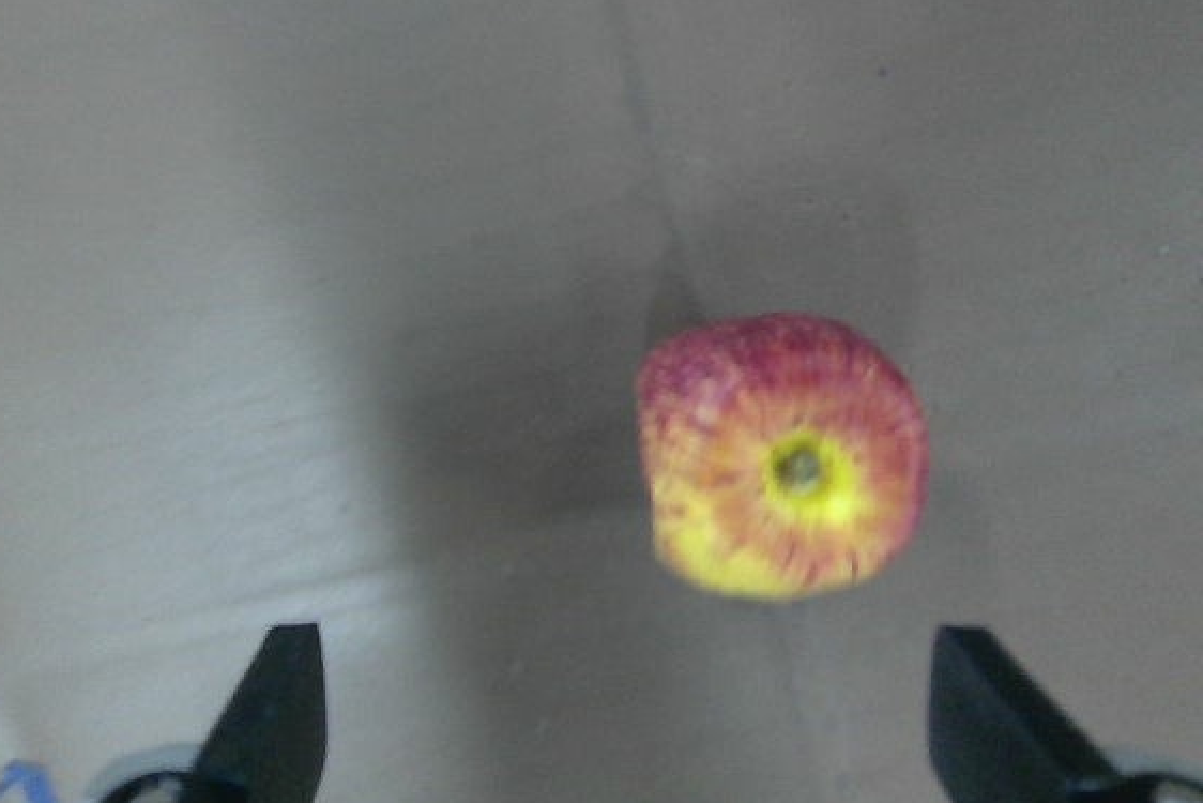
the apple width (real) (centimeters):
7
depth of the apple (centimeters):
22
